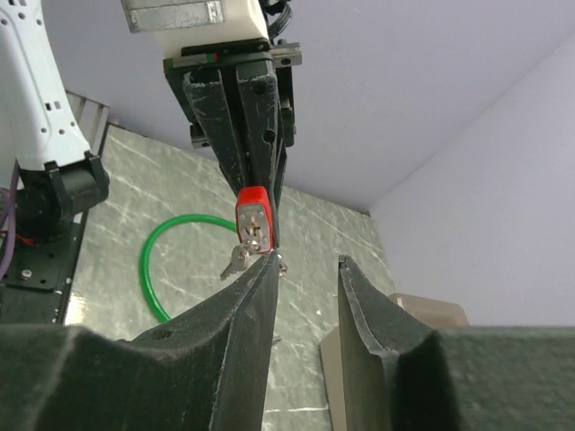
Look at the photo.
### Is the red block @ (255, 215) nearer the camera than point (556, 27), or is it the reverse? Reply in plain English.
In the depth comparison of the red block @ (255, 215) and point (556, 27), the closer one is the red block @ (255, 215).

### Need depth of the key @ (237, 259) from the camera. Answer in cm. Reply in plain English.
The key @ (237, 259) is at a depth of 22.1 centimeters.

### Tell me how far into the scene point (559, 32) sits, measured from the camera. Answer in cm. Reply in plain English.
The estimated depth of point (559, 32) from the camera is 74.8 centimeters.

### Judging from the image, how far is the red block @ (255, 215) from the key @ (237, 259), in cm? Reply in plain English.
Between the red block @ (255, 215) and the key @ (237, 259), the distance is 2.6 centimeters.

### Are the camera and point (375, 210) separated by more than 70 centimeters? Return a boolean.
True

